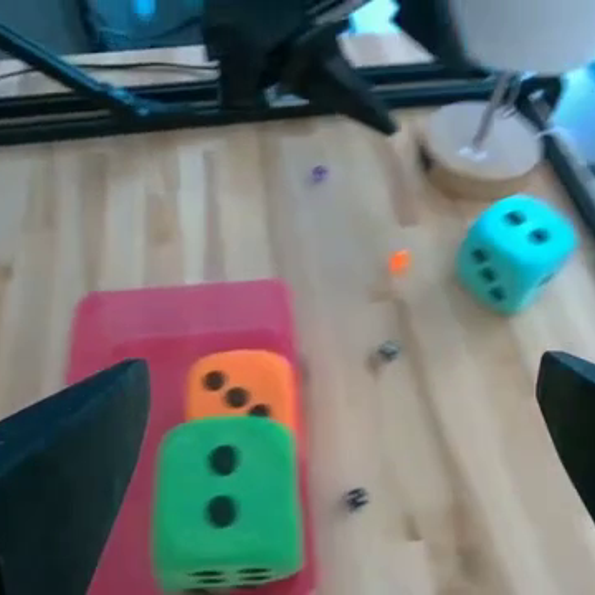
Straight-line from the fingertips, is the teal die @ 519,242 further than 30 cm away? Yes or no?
Yes
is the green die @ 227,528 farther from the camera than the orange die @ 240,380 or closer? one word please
closer
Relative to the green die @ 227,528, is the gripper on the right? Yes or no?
Yes
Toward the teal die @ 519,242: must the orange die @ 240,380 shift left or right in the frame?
right
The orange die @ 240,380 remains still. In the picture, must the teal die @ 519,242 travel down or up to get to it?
down
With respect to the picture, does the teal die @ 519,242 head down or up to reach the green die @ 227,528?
down
